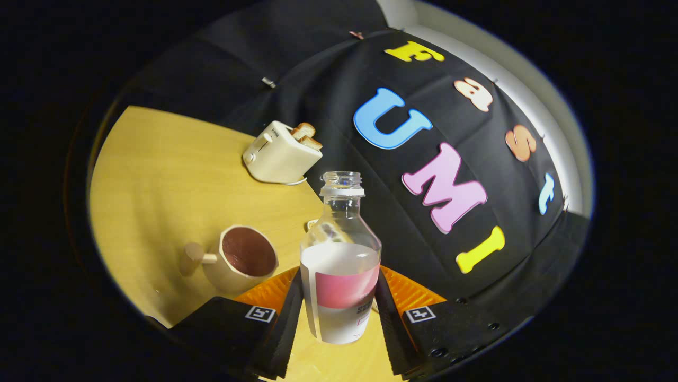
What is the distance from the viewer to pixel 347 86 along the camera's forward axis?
779mm

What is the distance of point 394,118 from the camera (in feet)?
2.37

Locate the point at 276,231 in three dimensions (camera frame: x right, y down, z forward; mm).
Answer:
(-151, 86, 362)

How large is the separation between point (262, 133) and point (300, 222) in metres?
0.29

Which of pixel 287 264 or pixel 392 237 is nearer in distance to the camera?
pixel 287 264

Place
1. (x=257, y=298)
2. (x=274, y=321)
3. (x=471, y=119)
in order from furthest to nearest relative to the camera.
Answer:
1. (x=471, y=119)
2. (x=257, y=298)
3. (x=274, y=321)

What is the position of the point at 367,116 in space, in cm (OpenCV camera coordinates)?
(11.8, -45.1, 75.7)

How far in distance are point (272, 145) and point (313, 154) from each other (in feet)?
0.47

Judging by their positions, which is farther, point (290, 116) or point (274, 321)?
point (290, 116)

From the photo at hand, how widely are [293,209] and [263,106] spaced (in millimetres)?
877

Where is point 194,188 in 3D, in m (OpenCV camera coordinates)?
(-0.300, -0.022, 0.254)

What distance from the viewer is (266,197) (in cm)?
43.7

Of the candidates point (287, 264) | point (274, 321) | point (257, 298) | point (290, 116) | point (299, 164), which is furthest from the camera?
point (290, 116)

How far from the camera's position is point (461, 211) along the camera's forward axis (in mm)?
651

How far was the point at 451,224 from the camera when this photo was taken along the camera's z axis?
667 mm

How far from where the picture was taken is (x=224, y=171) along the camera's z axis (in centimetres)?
36.5

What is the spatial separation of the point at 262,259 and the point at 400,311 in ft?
0.56

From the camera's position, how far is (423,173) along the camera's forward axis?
69.8cm

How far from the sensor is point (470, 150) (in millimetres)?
628

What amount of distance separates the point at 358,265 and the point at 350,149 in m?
0.75

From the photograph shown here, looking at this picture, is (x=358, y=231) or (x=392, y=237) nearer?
(x=358, y=231)

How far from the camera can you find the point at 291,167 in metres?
0.50

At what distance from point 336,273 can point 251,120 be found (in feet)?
3.77
